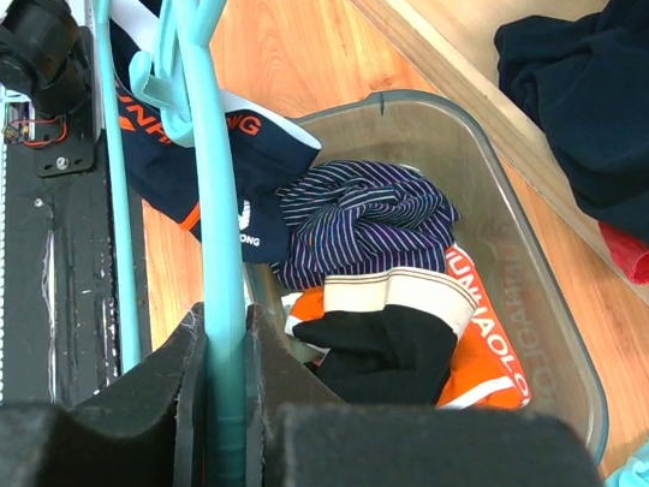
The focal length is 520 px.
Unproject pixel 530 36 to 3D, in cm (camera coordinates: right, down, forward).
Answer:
(21.3, -21.7, 57.6)

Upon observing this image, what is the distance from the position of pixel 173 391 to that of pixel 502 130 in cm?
52.3

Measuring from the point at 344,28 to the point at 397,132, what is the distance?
182 mm

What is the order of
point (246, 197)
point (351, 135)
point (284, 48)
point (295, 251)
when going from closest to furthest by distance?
point (246, 197)
point (295, 251)
point (351, 135)
point (284, 48)

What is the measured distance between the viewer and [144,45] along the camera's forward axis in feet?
0.921

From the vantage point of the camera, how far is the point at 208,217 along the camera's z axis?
0.411 ft

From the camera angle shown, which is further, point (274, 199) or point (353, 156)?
point (353, 156)

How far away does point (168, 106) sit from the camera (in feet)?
0.575

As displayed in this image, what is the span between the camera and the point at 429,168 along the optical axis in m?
0.549

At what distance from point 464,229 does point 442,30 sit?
0.243m

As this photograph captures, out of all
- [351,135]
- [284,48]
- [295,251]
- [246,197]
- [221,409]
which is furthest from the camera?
[284,48]

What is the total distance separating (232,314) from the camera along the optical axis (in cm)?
11.9

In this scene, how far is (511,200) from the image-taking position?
0.467m

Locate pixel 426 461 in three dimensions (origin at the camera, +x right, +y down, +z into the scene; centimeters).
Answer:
(0.6, 1.3, 3.3)

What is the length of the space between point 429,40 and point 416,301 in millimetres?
298

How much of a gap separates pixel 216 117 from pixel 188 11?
0.038m

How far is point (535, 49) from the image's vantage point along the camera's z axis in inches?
22.15

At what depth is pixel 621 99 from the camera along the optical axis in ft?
1.528

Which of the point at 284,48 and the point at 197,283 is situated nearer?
the point at 197,283

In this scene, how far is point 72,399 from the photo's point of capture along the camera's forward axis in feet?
1.548

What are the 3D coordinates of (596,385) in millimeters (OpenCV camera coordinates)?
(204, 108, 420)

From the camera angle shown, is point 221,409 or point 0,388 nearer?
point 221,409

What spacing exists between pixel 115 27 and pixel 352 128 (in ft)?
0.913
